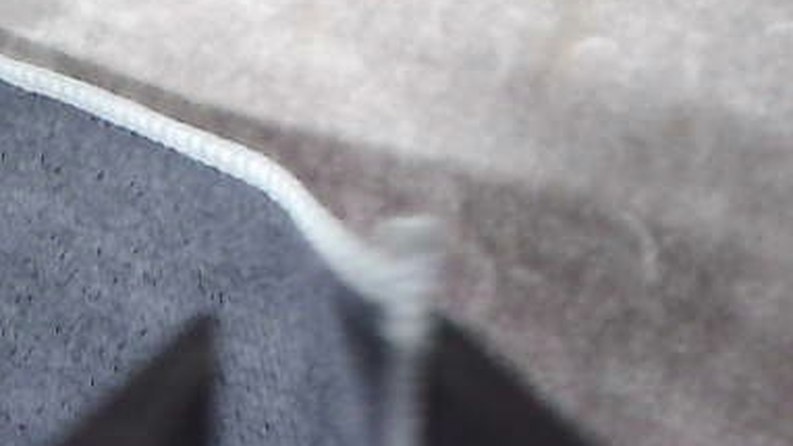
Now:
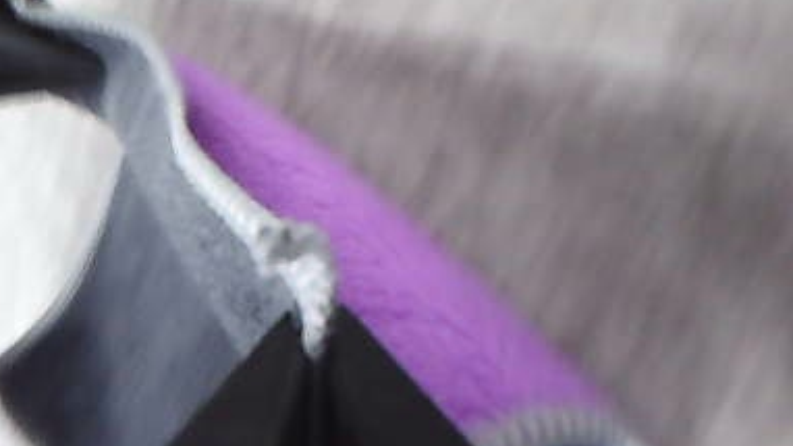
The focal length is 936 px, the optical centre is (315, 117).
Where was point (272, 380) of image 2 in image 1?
on the gripper
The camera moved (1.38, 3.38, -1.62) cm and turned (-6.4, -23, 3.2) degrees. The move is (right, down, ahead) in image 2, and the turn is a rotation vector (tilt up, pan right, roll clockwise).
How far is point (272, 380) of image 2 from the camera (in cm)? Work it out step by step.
In image 1: it moves with the camera, so can't triangulate
Estimated depth ≈ 10.2 cm
